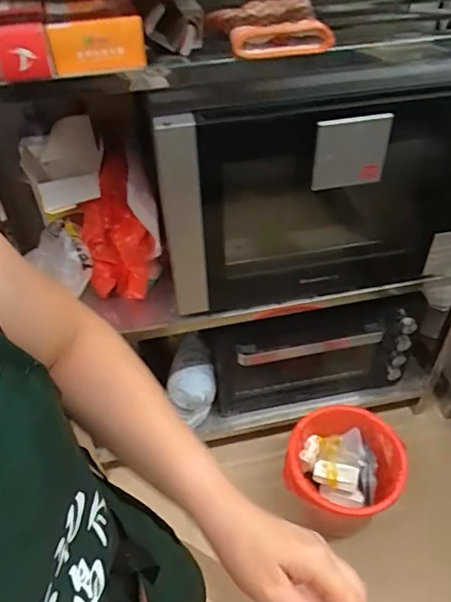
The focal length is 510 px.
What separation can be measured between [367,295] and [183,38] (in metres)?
0.709

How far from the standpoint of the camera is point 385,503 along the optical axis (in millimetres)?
1186

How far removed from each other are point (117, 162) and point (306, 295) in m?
0.480

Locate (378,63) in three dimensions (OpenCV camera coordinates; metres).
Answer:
(0.262, -0.406, 0.860)

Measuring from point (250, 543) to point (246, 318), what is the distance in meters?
0.774

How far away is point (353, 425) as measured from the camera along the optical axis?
53.38 inches

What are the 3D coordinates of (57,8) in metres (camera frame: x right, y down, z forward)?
(-0.223, -0.388, 0.668)

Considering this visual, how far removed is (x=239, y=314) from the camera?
3.653 ft

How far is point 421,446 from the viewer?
5.124 feet

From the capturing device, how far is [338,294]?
44.94 inches

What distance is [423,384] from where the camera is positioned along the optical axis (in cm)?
155.5

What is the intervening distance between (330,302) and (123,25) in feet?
2.385

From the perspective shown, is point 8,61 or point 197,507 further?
point 8,61

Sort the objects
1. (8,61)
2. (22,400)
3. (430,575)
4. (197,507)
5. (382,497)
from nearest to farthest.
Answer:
(22,400) < (197,507) < (8,61) < (382,497) < (430,575)

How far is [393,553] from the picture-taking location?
1.331 meters

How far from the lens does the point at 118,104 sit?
1.036m

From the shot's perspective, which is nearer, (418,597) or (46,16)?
(46,16)

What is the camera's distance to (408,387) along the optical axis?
5.111ft

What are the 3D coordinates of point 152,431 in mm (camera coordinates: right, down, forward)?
(-57, 103, 406)

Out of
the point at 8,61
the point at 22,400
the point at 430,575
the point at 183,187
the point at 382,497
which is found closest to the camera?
the point at 22,400

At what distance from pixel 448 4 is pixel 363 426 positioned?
0.966 meters

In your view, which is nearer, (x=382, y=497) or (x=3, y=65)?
(x=3, y=65)

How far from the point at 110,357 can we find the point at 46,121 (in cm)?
107.2
